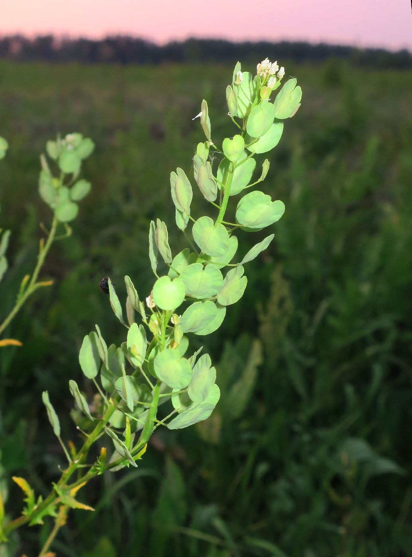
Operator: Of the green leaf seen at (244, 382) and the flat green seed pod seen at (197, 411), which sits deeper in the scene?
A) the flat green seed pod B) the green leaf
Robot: B)
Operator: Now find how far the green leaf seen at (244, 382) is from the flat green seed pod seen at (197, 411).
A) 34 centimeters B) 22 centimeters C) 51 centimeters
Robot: B)
